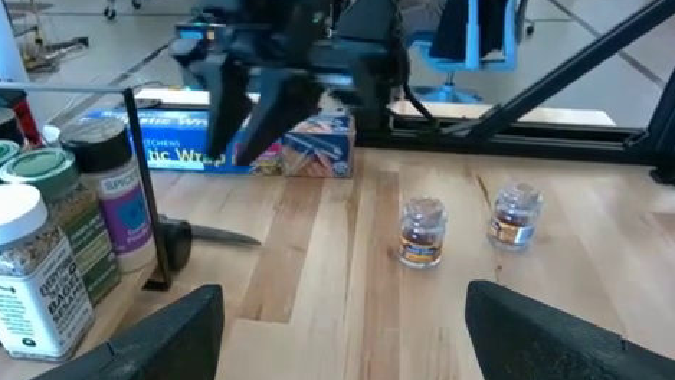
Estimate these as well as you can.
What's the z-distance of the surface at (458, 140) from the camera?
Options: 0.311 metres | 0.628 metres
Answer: 0.628 metres
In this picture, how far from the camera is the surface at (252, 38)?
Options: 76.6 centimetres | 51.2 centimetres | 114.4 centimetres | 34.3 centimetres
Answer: 34.3 centimetres
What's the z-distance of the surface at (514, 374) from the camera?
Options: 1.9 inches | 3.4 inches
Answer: 3.4 inches
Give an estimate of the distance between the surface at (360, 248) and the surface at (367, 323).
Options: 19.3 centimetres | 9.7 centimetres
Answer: 9.7 centimetres
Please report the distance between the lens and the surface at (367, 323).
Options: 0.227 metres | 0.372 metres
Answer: 0.372 metres
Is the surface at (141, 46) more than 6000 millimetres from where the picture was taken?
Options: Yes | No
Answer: No
